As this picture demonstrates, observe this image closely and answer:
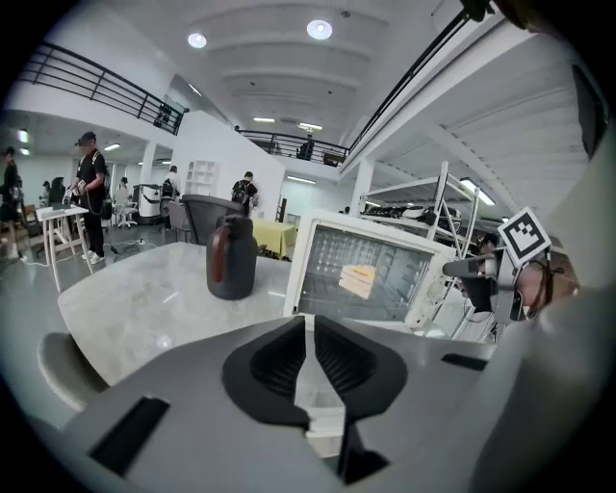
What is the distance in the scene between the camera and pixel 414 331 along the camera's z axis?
1.122 ft

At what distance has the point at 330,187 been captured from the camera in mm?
5278

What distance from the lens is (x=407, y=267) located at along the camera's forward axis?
0.39m

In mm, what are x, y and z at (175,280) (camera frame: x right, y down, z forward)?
(-404, 105, 345)

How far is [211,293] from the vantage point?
1.094 ft

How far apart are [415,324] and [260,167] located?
415.4 cm

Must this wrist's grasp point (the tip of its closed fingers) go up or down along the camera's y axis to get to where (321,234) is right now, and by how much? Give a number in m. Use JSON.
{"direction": "up", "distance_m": 0.096}

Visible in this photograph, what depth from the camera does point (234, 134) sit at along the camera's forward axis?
311.5cm

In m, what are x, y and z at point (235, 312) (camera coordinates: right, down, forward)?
(-0.180, 0.163, 0.316)

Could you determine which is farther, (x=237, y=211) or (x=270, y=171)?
(x=270, y=171)

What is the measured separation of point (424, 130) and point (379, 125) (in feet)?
2.68

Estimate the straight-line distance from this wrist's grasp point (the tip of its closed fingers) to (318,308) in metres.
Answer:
0.26

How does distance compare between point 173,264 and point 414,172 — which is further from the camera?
point 414,172

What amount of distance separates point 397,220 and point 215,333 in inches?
69.84

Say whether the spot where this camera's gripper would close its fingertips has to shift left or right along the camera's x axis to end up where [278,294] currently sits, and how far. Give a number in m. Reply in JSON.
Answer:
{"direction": "left", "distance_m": 0.103}

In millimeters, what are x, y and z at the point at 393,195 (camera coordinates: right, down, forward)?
(1324, -790, 2027)

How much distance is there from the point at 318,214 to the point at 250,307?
0.954 ft

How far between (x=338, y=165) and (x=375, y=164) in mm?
2226

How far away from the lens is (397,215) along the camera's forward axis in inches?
65.77

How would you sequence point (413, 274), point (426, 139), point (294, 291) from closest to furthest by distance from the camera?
point (294, 291), point (413, 274), point (426, 139)

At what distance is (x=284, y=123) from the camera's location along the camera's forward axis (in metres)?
5.46

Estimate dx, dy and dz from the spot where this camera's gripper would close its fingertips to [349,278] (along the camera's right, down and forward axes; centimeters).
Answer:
(10.0, 3.2, 25.7)

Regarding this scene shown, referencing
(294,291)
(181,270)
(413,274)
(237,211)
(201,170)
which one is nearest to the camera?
(294,291)

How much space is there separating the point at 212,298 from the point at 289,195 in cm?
533.6

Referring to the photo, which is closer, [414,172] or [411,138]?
[411,138]

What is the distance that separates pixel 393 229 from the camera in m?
0.27

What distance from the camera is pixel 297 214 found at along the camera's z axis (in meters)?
5.44
